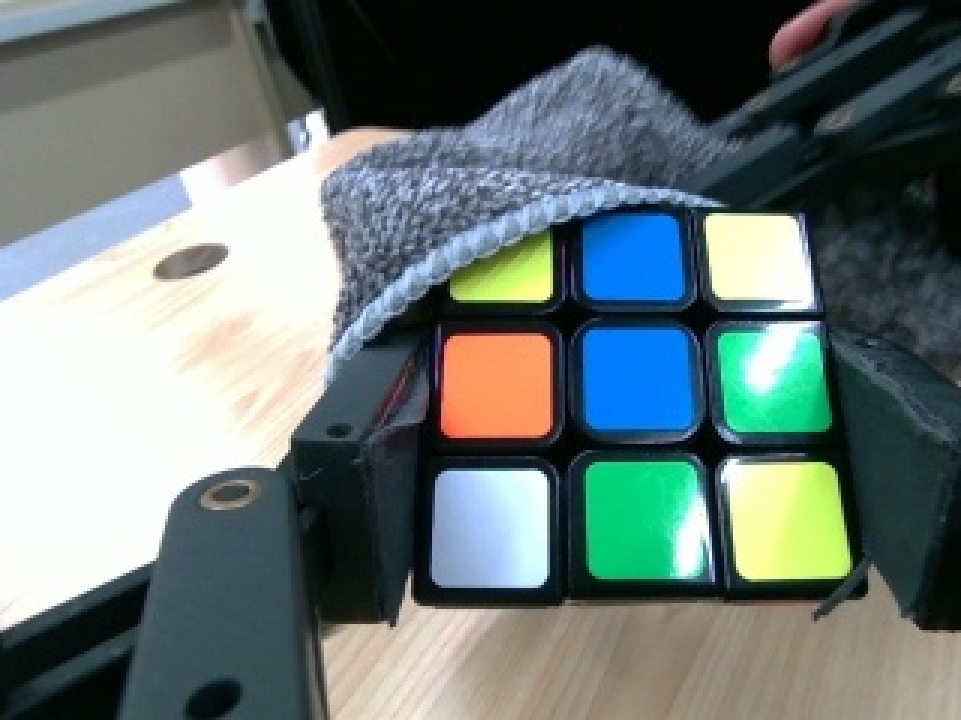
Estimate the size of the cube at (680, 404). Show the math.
Physical size ≈ 5.6 cm
Endpoints: (431, 408), (836, 402)
Apparent size = sqrt((836 - 431)^2 + (408 - 402)^2) = 405 px
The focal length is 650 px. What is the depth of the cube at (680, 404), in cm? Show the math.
Distance from the camera = focal length * physical size / apparent size = 650 * 5.6 / 405 = 9.0 cm
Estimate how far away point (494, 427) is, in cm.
8.9
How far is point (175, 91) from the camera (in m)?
1.520
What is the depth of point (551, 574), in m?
0.082
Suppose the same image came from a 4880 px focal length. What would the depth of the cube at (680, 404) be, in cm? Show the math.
Distance from the camera = focal length * physical size / apparent size = 4880 * 5.6 / 405 = 67.5 cm
